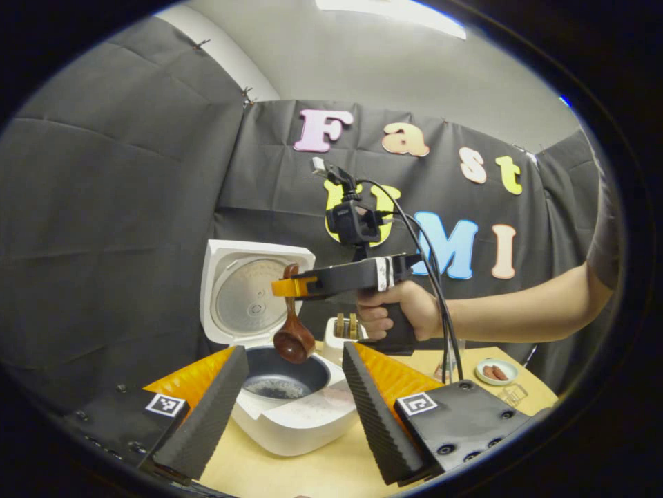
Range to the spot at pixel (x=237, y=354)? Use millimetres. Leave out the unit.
116
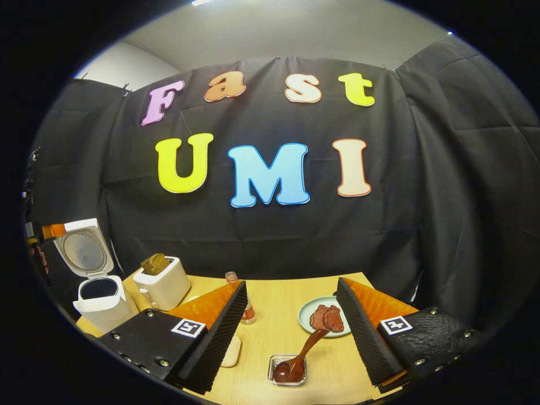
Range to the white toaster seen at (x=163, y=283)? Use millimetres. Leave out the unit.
469
